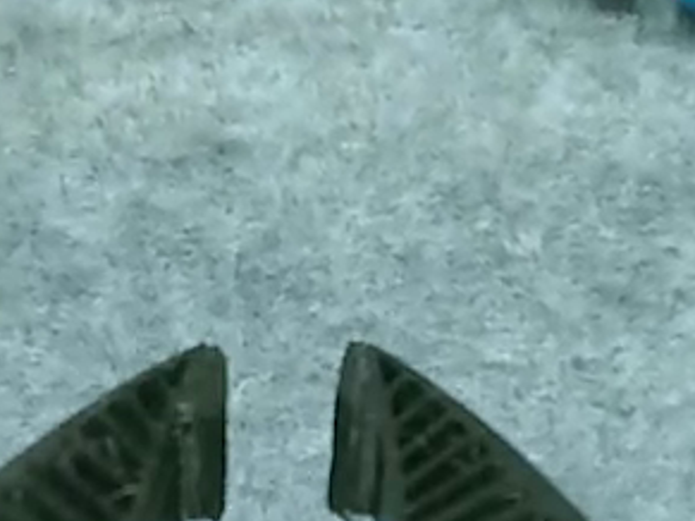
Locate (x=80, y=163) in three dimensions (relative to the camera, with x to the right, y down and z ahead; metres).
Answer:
(-0.042, -0.015, 0.168)

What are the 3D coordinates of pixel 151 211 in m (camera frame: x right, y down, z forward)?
(-0.031, -0.008, 0.169)

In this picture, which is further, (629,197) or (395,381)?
(629,197)

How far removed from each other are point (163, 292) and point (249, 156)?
25 mm

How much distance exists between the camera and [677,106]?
0.17m

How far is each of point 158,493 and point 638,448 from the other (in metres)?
0.09

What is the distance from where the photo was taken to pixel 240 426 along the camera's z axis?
170mm

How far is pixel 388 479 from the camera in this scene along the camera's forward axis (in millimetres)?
108

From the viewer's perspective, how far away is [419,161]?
6.70 inches

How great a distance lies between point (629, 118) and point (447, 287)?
0.04 m

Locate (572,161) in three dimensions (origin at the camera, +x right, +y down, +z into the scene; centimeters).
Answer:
(3.5, -1.6, 17.1)

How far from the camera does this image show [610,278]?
6.73 inches

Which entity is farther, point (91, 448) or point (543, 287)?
point (543, 287)

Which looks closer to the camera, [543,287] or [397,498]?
[397,498]

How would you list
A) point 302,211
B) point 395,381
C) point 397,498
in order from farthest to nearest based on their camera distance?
point 302,211, point 395,381, point 397,498

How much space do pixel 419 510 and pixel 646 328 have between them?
79 mm

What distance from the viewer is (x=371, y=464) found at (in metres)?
0.11

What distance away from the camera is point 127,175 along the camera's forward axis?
6.64 inches

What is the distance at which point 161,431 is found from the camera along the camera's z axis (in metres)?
0.11

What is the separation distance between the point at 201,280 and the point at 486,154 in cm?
4.9

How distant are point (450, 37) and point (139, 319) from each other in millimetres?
66

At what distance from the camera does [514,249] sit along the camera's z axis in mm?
171

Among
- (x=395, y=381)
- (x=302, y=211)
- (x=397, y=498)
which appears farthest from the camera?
(x=302, y=211)
